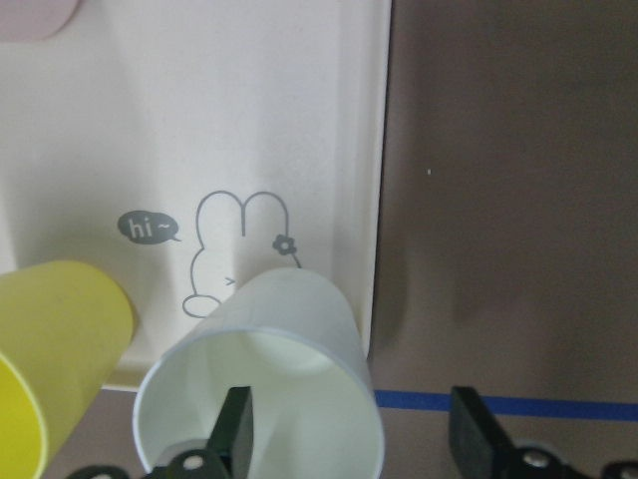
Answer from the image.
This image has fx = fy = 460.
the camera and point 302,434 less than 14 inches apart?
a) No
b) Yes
b
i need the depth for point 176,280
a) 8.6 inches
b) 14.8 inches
a
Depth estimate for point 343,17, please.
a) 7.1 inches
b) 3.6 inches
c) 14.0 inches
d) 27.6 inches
a
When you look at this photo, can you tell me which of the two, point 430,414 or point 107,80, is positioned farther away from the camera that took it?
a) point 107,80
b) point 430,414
b
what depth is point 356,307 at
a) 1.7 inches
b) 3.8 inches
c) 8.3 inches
c
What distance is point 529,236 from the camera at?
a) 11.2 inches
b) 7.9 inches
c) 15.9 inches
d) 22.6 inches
b
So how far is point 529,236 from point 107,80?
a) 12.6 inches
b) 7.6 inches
b
